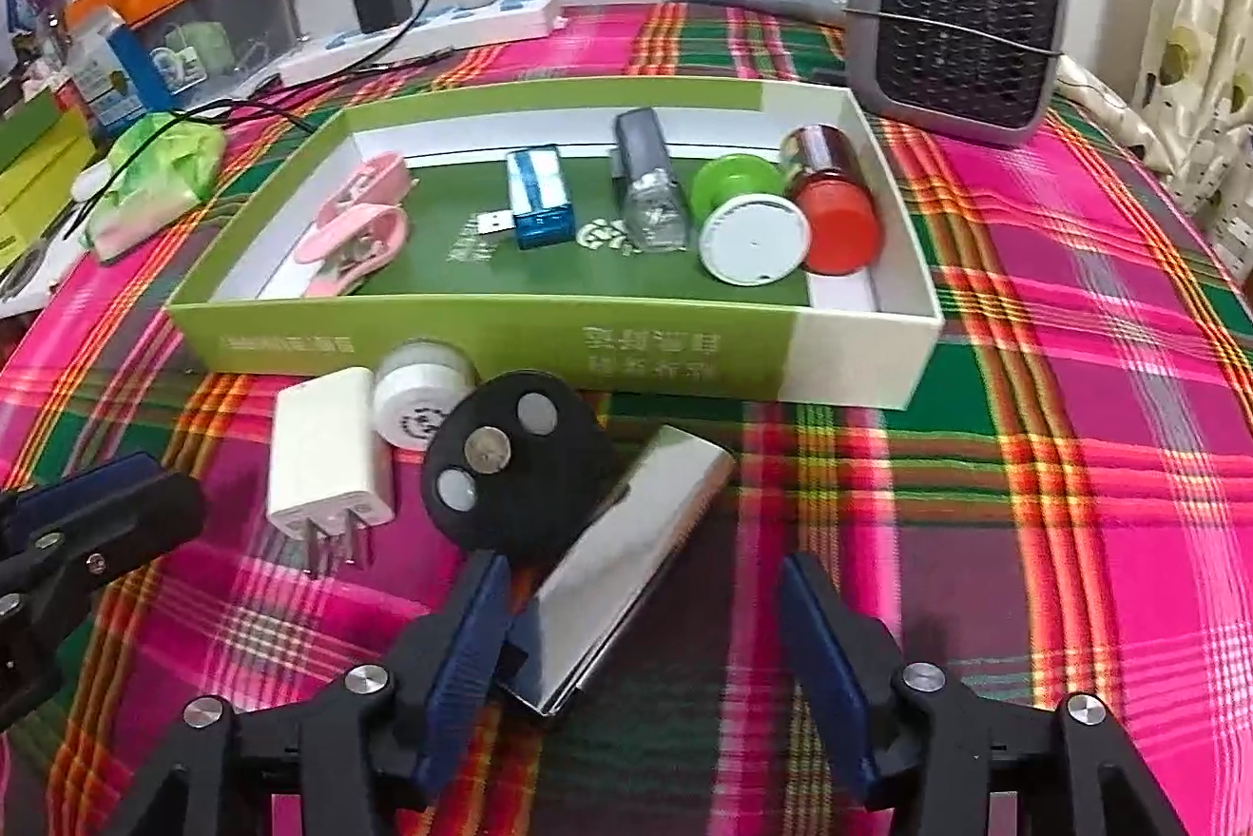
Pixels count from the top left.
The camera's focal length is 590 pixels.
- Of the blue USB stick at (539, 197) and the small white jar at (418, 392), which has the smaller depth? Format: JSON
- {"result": "small white jar"}
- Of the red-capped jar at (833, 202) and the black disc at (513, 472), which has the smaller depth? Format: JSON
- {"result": "black disc"}
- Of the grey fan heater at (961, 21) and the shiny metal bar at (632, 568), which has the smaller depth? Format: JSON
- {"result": "shiny metal bar"}
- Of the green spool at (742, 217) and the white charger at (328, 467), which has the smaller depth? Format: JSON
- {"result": "white charger"}
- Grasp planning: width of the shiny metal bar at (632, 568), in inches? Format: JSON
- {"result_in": 0.7}
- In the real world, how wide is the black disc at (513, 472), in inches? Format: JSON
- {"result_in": 1.6}
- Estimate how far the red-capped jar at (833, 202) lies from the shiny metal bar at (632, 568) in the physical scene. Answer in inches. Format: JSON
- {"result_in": 4.8}
